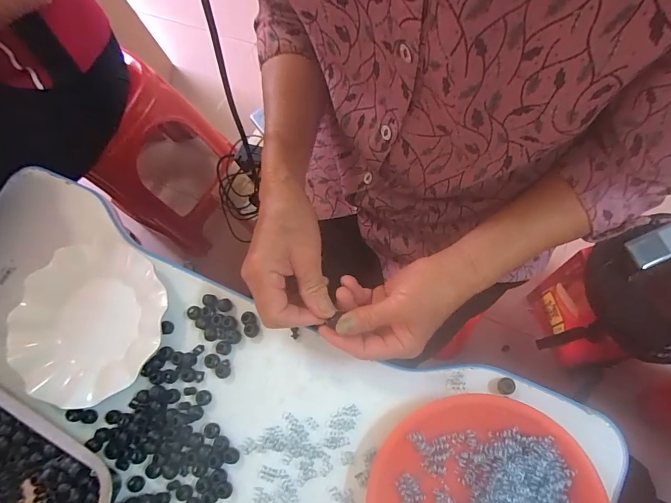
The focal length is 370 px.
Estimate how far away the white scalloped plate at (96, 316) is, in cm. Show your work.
Edge pixels: (86, 244), (86, 409)
Physical span ~ 18.6 cm
Span in the image = 409 - 244 = 165 px
Depth = focal length * physical span / span in the image = 370 * 18.6 / 165 = 41.7 cm
